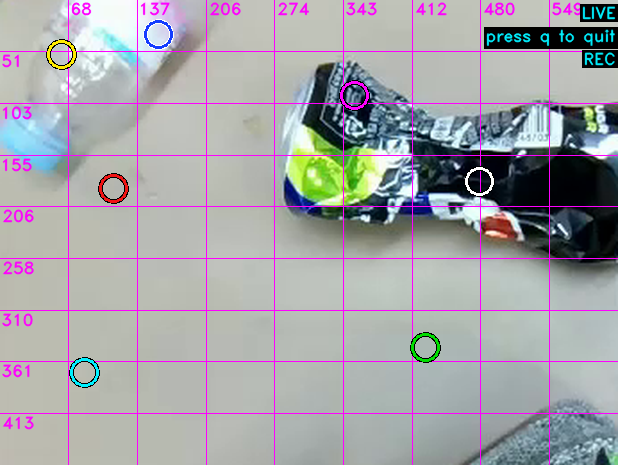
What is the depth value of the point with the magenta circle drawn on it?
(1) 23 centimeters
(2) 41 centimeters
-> 1
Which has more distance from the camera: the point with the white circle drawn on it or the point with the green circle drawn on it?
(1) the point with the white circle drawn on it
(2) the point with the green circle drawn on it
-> 2
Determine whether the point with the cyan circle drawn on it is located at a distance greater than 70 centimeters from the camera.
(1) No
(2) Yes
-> 1
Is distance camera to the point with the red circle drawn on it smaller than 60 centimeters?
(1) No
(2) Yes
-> 2
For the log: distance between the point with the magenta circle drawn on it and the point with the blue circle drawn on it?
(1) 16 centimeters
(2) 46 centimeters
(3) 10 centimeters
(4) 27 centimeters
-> 3
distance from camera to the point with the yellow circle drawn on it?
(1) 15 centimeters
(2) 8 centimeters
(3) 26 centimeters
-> 3
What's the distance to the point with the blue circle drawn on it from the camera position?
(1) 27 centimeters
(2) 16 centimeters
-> 1
